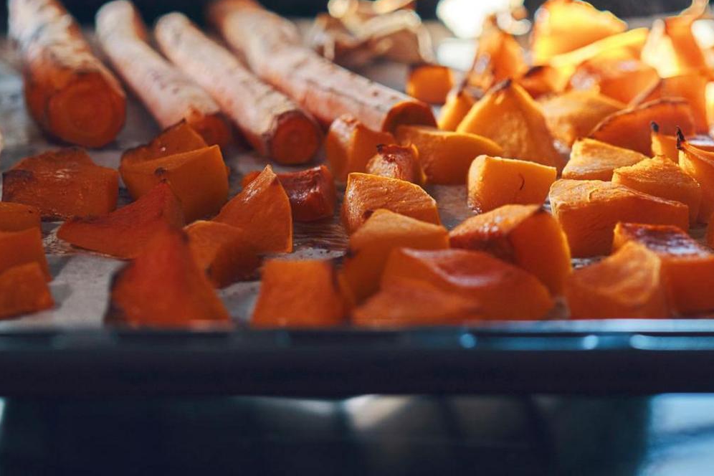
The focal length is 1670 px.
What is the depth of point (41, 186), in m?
0.546
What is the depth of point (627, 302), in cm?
46.5
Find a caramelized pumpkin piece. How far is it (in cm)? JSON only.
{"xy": [472, 281], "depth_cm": 46.4}
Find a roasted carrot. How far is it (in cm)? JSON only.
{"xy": [310, 69], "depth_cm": 64.5}
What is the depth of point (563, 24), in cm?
68.3
